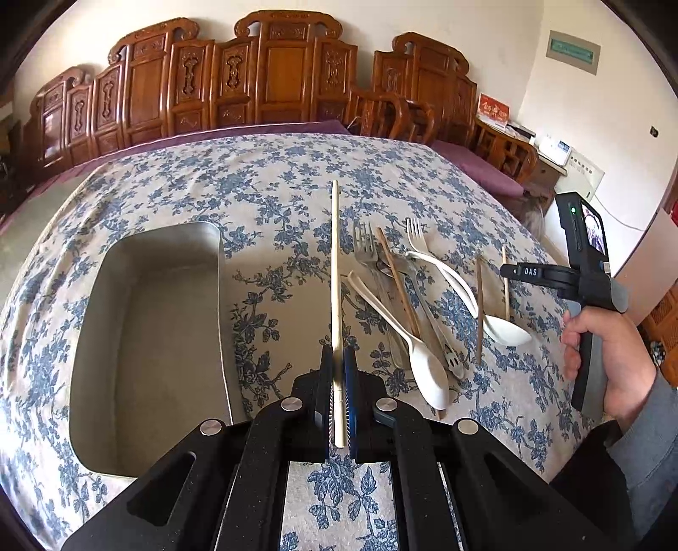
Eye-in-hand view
In this picture, how far from the camera is the surface at (260, 210) in m? Use a full sentence.
From the lens, the surface at (260, 210) is about 0.329 meters away.
Range to the surface at (509, 302) in m? Use a full sentence.
From where the picture was taken, the surface at (509, 302) is about 0.278 meters away.
Report the depth value at the surface at (379, 450). Give it in m. Use a full sentence.
The range from the camera to the surface at (379, 450) is 0.066 meters.
which is deeper the surface at (146, 223) or the surface at (504, 365)
Use a full sentence.
Measured from the camera, the farther of the surface at (146, 223) and the surface at (504, 365) is the surface at (146, 223).
What depth would a depth sensor at the camera report for the surface at (522, 399) in m? Use a full sentence.
The estimated depth of the surface at (522, 399) from the camera is 0.193 meters.
Measure how far the surface at (509, 302) and the surface at (379, 450) are from each other. Give it in m. Use a full sentence.
A straight line from the surface at (509, 302) to the surface at (379, 450) would be 0.295 meters long.
